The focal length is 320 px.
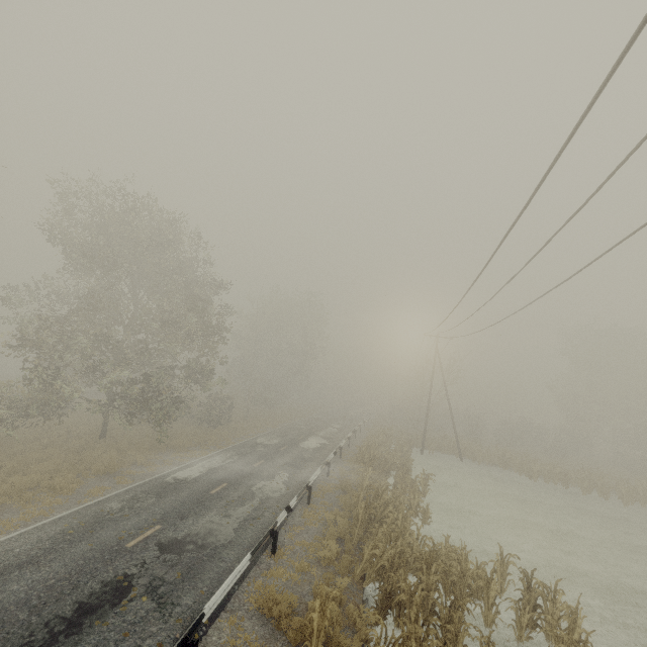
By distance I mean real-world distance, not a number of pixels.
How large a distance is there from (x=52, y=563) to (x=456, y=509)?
1958 cm

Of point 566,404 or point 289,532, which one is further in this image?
point 566,404

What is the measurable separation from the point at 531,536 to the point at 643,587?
14.4 feet

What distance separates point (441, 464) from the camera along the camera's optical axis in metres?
30.1

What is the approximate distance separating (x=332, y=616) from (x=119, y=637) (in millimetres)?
4914

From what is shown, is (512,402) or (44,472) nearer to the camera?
(44,472)

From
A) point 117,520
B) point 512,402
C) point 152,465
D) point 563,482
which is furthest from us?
point 512,402

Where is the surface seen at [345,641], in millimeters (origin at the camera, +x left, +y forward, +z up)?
(-507, 7547, -7417)

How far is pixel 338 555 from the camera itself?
11.7 m

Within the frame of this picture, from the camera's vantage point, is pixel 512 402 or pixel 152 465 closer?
pixel 152 465

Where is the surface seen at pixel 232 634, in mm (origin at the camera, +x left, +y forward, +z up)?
(2198, 7773, -7470)

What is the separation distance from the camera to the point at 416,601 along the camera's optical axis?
25.5 ft

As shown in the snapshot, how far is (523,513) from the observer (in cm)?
2042

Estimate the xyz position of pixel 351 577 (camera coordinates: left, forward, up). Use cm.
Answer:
(-92, 1065, -837)

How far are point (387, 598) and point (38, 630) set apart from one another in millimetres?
8232

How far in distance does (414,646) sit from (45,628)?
7.83 m

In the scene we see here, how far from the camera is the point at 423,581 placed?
9703 millimetres

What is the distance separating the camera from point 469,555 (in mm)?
14258

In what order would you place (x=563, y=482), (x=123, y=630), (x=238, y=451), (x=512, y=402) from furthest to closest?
(x=512, y=402) > (x=563, y=482) > (x=238, y=451) > (x=123, y=630)

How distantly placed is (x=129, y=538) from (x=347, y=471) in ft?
47.3

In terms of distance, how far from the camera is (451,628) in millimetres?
7898
